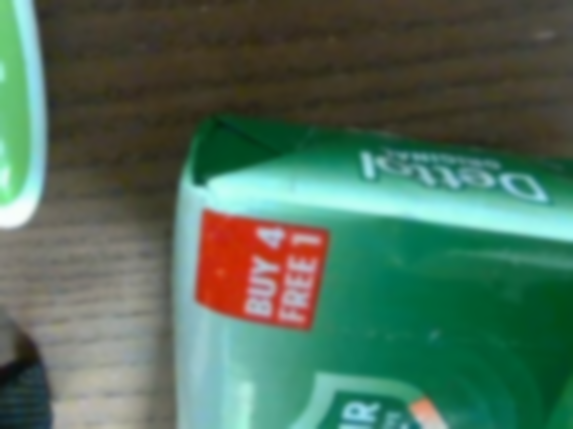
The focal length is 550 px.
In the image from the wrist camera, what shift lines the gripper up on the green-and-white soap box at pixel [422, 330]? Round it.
Right by 1 cm, up by 3 cm

